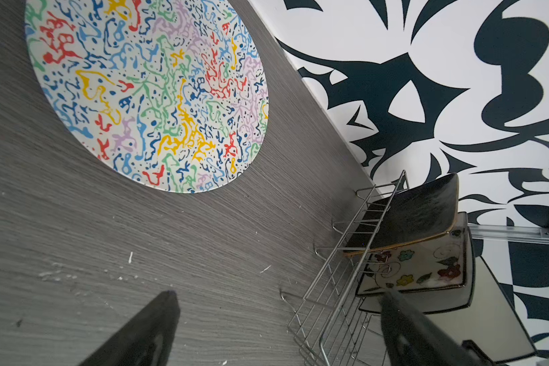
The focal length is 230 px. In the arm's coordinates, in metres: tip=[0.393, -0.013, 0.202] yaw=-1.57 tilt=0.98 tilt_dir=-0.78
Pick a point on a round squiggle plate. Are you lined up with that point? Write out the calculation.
Round squiggle plate: at (146, 61)
Spot straight below the gripper: (135, 257)
Offset right in the picture ≈ -0.009 m (measured in the arm's xy plane; from this camera angle, the point appears right of the landing spot)
Offset up in the picture ≈ 0.185 m
Picture right, in the arm's axes = (cos(yaw), sin(yaw)) = (cos(-1.57), sin(-1.57)) = (0.001, -1.000)
Picture up, in the arm's axes = (-sin(yaw), cos(yaw)) = (1.000, 0.001)
Move = offset right · picture right + offset up · picture up = -0.009 · (0.001, -1.000) + 0.185 · (1.000, 0.001) = (0.185, 0.009) m
Goal = tip + move = (0.393, -0.013) + (0.185, 0.009) = (0.578, -0.004) m
Distance to move = √(0.185² + 0.009²) = 0.185 m
Lined up (within 0.02 m)? 0.185 ≥ 0.02, so no
